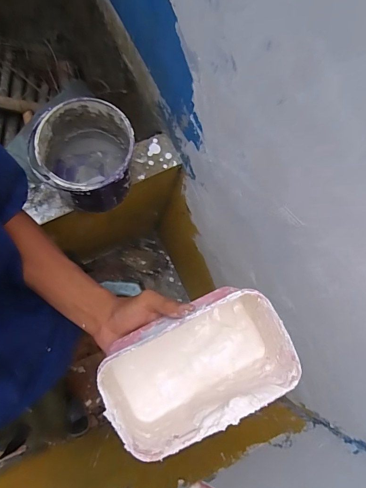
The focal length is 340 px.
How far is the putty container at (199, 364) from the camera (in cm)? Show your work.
Edges: (106, 418), (285, 327)
Actual size ≈ 21.2 cm
Size in pixels = √((285 − 106)² + (418 − 327)²) = 201 px
Distance from the camera = focal length × actual size / size in pixels = 340 × 21.2 / 201 = 35.9 cm
